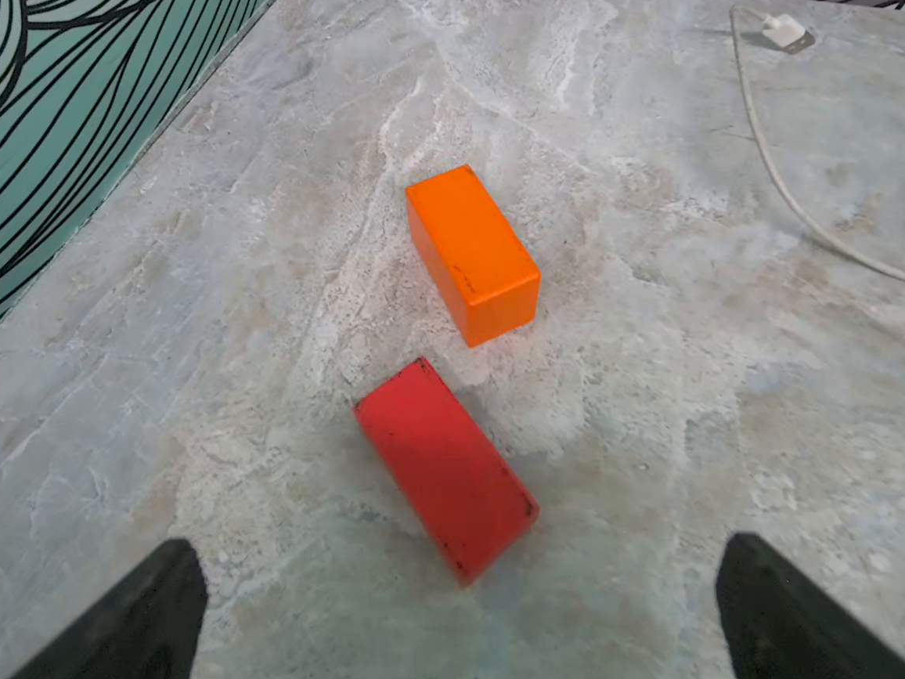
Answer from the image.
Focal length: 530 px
Question: How wide does the red block @ (469,496) measure, in m?
Answer: about 0.029 metres

Question: camera to the orange block @ (479,265) distance pls
[m]
Answer: about 0.187 metres

Question: Along whichever side is longest, how long is the red block @ (469,496), in m?
Answer: about 0.061 metres

Question: Quick check: how far is the red block @ (469,496) from the orange block @ (479,265), in m?
Answer: about 0.071 metres

